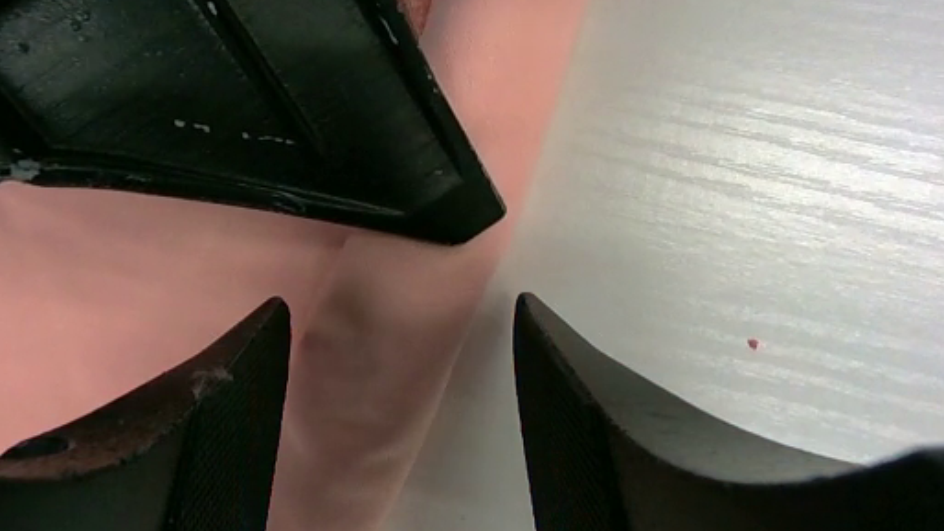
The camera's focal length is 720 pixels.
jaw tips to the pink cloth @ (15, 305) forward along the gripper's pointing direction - 2.5 centimeters
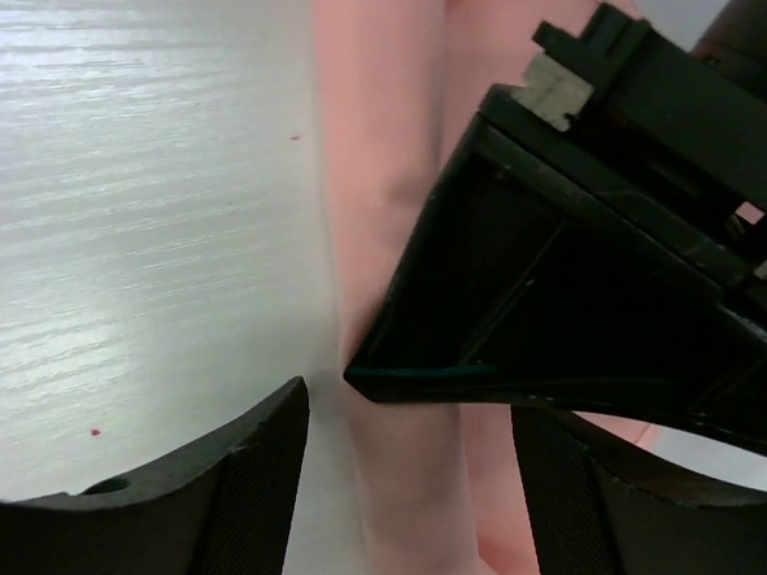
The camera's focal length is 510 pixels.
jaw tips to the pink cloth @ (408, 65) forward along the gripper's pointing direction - 5.8 centimeters
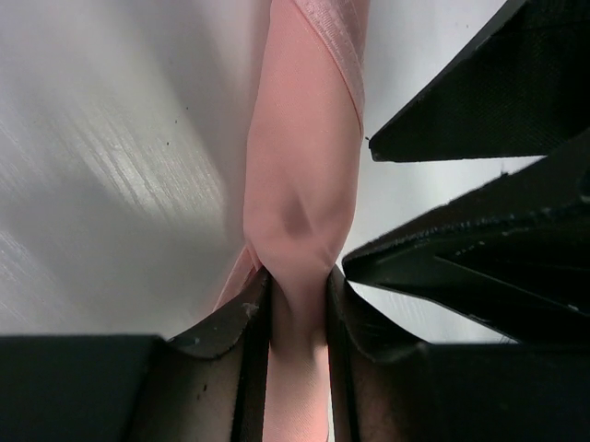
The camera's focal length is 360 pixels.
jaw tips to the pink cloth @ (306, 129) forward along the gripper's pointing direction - 2.1 centimeters
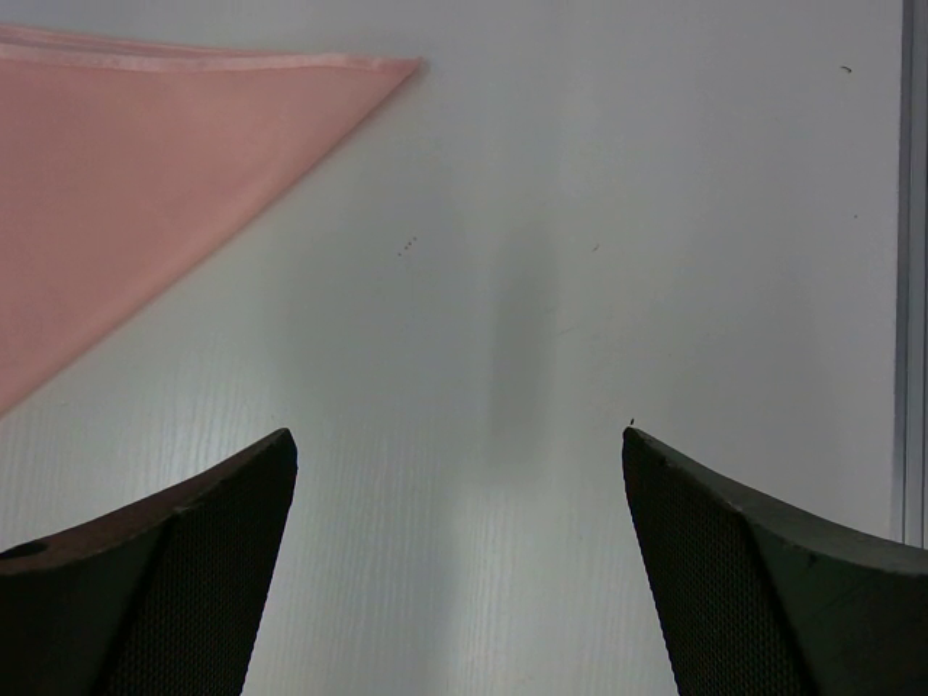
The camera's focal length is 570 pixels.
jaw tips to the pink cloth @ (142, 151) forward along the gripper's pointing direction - 20.2 centimeters
